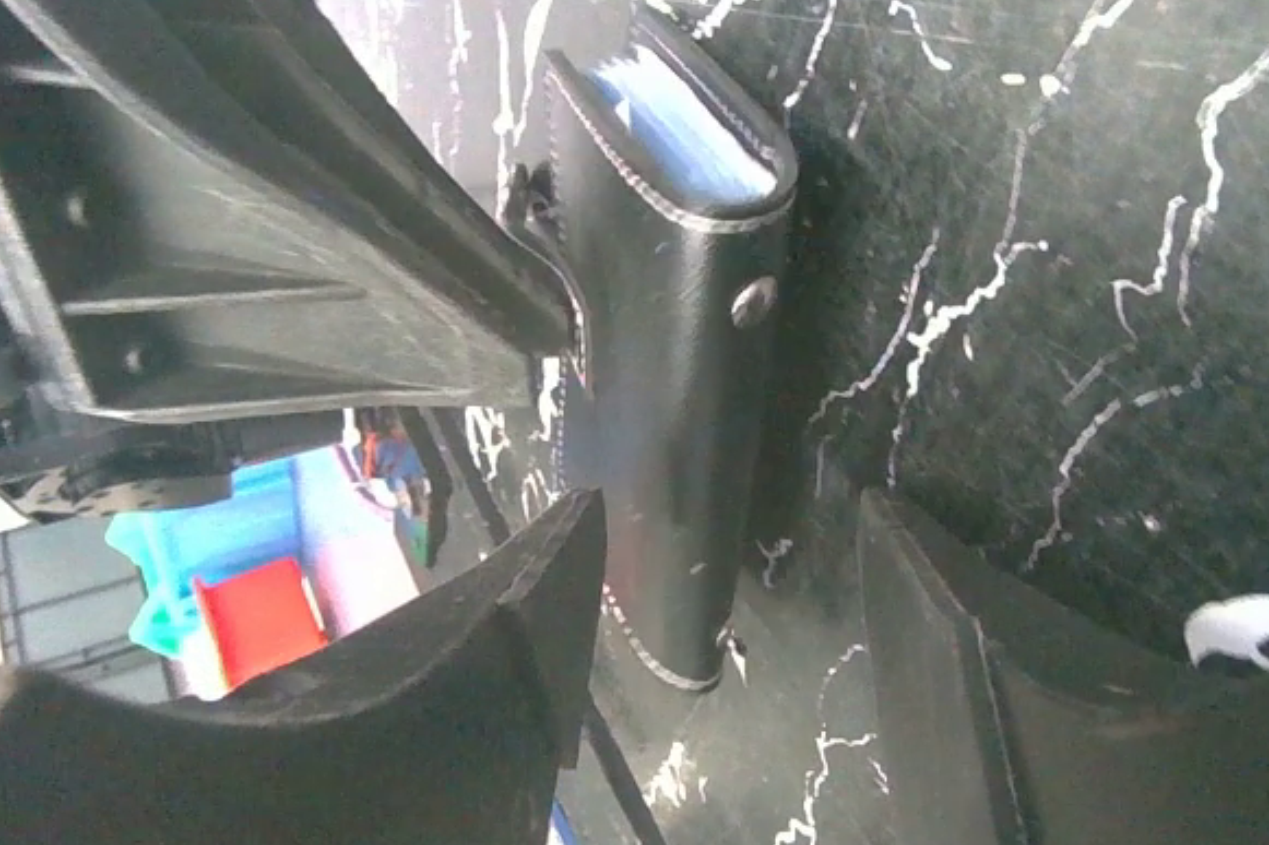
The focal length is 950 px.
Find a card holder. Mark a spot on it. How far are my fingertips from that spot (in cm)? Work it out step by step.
Where the fingertips would meet: pixel (732, 504), depth ~ 14.9 cm
Card holder: pixel (669, 186), depth ~ 13.1 cm
Forward = object depth - fingertip depth = 13.1 - 14.9 = -1.8 cm
Right of the fingertips ~ -0.8 cm
Down from the fingertips ~ -4.6 cm
Distance = sqrt(forward**2 + right**2 + down**2) = sqrt((-1.8)**2 + (-0.8)**2 + (-4.6)**2) = 5.0 cm
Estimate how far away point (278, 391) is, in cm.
17.6
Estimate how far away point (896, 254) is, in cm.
13.7
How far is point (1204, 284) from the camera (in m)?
0.10
